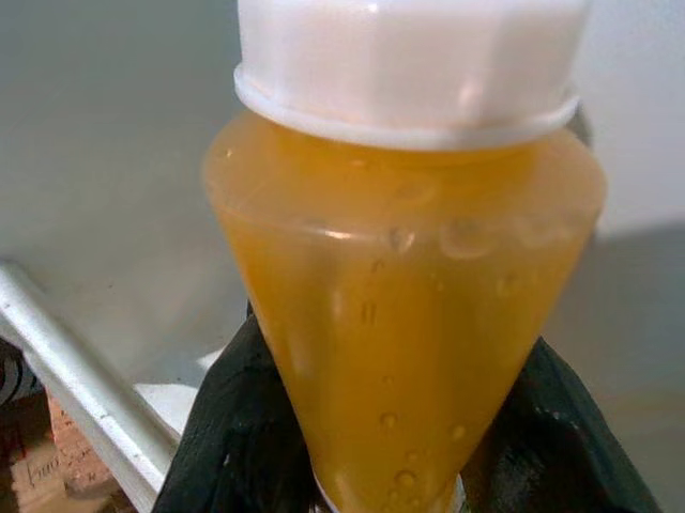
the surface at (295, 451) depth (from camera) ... 6 cm
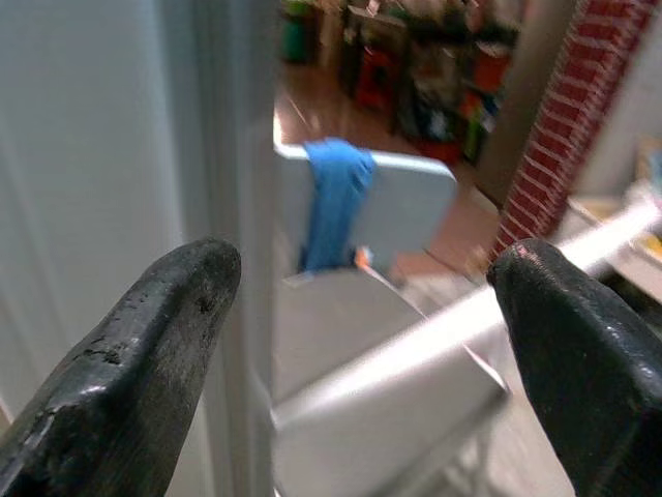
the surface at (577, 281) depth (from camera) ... 8 cm
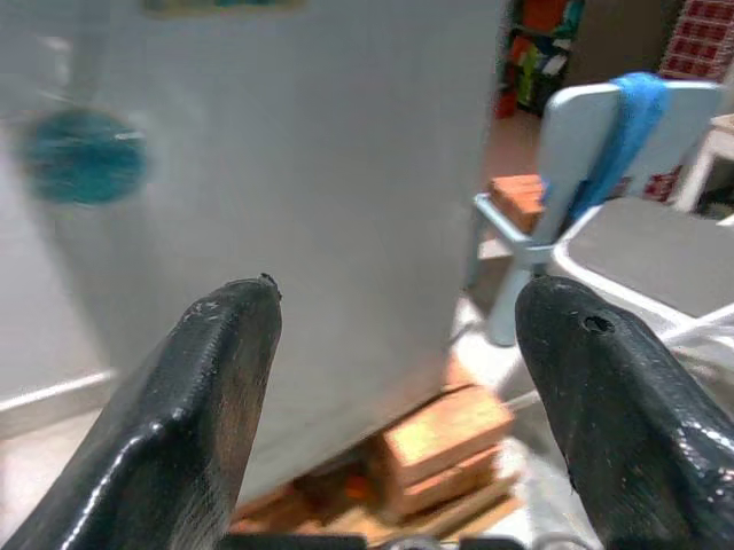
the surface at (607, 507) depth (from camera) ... 7 cm
